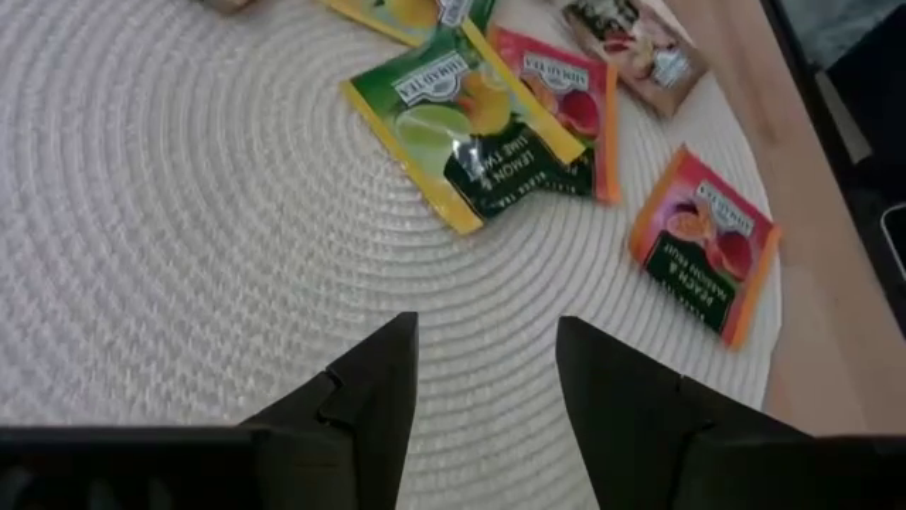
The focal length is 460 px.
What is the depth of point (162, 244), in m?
0.136
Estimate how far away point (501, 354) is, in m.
0.160
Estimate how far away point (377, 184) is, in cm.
16.5
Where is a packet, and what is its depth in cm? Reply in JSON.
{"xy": [702, 238], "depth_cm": 20.5}
